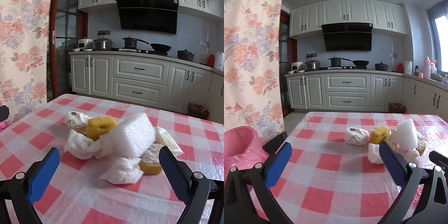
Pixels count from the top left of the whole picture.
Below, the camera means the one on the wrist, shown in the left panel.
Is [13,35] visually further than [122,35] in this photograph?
No

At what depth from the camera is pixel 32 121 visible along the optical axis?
372 mm

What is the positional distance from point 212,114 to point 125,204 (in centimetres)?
145.3

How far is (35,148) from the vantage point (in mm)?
266

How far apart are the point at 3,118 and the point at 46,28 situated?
78.9cm

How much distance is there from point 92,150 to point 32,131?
0.712ft

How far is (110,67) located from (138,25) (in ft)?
2.786

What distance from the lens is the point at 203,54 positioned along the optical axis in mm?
1543

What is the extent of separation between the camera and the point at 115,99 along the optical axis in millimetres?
1919

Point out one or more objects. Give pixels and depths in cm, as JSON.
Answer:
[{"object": "foam block", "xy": [134, 137], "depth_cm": 21.1}]

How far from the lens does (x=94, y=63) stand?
1813 millimetres

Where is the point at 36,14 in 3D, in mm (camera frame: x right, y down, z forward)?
(-457, -597, 521)

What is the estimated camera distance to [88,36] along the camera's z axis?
222.1 cm

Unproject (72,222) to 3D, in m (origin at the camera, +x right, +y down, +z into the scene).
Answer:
(-0.056, 0.161, 0.132)

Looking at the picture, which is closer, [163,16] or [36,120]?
[36,120]

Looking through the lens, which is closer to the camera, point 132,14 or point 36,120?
point 36,120

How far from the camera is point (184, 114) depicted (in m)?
1.544

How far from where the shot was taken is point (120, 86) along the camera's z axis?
1.793 m
